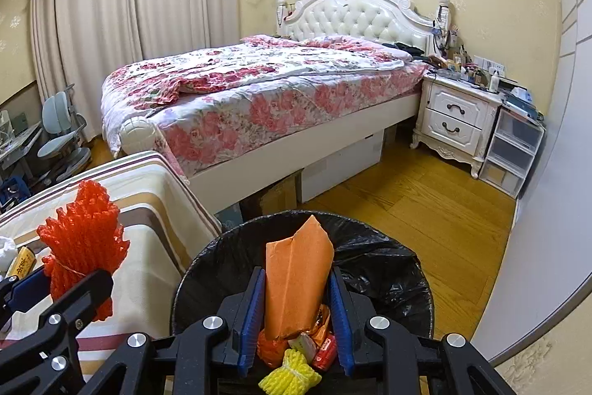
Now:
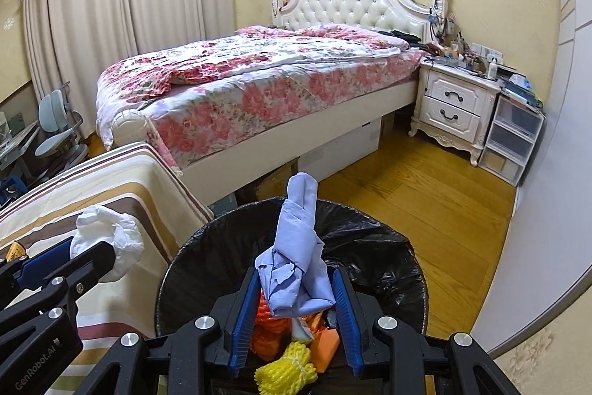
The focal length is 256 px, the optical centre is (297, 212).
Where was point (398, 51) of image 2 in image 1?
[402, 63]
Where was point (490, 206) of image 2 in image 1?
[490, 218]
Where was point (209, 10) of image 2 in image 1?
[214, 18]
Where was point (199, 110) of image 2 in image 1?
[207, 120]
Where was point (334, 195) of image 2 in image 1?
[337, 207]
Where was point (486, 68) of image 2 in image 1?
[488, 81]
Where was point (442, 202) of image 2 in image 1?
[443, 214]
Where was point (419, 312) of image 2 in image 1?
[425, 323]
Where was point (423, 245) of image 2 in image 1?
[424, 257]
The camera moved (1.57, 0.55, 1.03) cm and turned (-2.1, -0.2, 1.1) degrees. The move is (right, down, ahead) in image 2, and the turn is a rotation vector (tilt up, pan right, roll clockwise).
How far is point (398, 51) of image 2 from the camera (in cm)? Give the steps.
Same point in image 1: (402, 63)
Lens distortion: too large to triangulate
Depth by eye ≈ 112.9 cm
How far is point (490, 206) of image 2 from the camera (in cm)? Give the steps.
Same point in image 1: (490, 218)
Lens distortion: too large to triangulate
Depth by eye ≈ 108.1 cm
